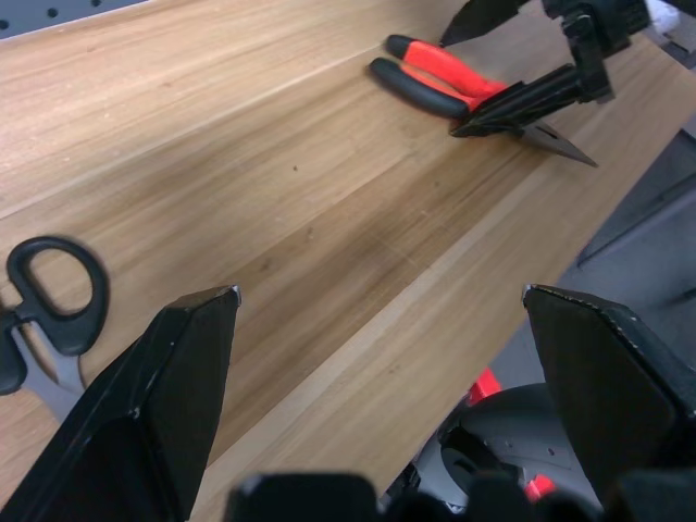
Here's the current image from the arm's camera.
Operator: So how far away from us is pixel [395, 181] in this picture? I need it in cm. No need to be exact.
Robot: 26
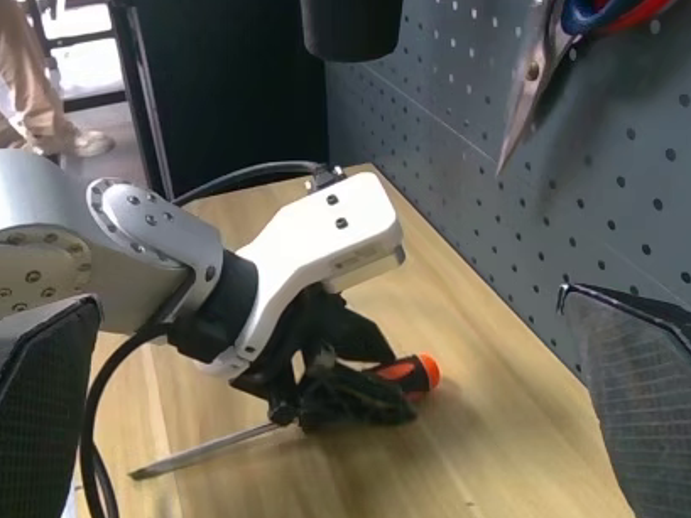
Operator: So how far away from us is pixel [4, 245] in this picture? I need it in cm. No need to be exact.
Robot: 23
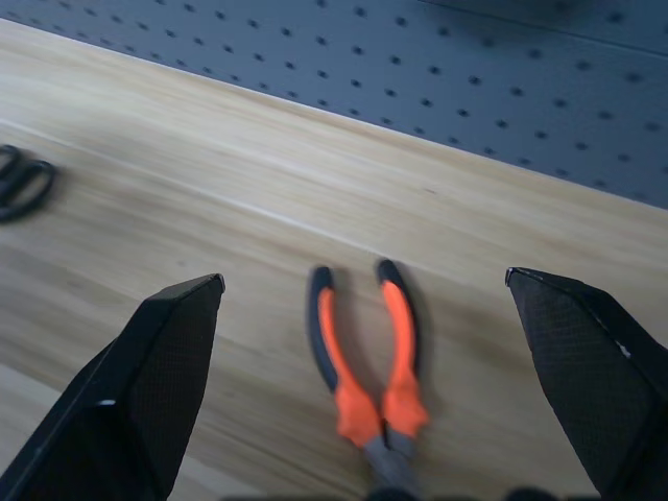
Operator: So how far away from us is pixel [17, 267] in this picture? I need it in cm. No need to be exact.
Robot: 24
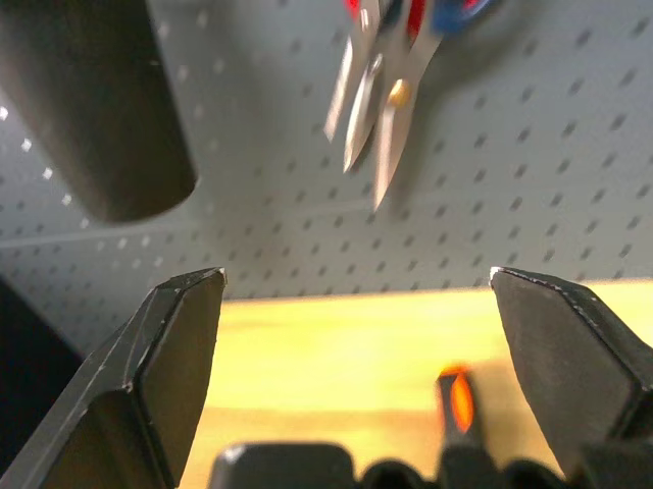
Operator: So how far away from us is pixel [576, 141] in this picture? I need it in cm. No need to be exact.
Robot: 24
